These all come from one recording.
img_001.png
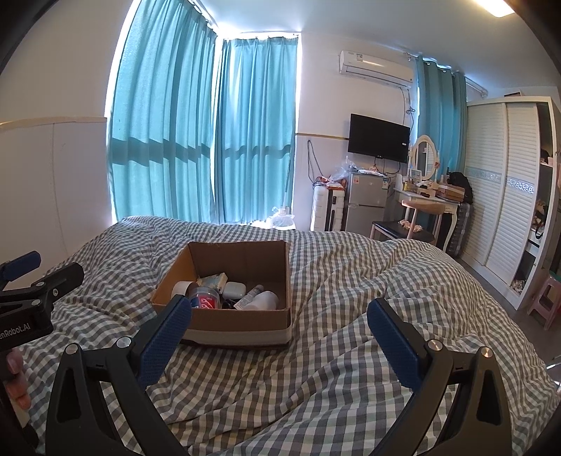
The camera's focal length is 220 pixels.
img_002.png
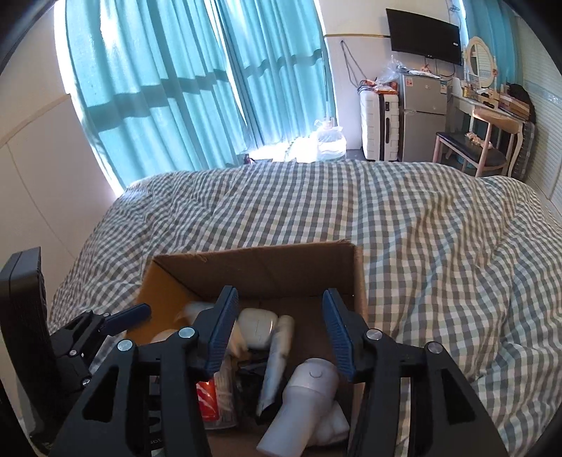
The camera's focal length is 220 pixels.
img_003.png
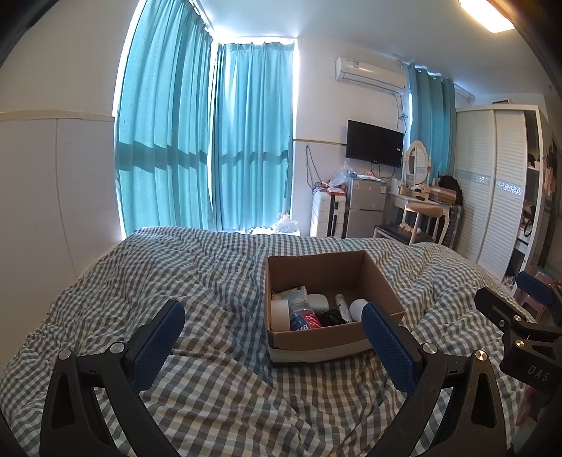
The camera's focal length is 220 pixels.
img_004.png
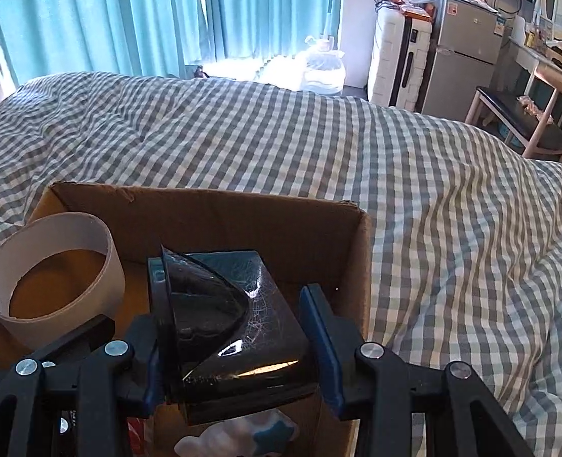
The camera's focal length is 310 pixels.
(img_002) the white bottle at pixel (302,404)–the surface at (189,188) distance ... 55.5 centimetres
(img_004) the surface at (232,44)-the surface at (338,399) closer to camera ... the surface at (338,399)
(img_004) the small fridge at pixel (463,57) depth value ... 131.9 centimetres
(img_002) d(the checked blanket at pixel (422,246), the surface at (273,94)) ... 212.2 centimetres
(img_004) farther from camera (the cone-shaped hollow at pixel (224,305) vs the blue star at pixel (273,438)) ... the blue star
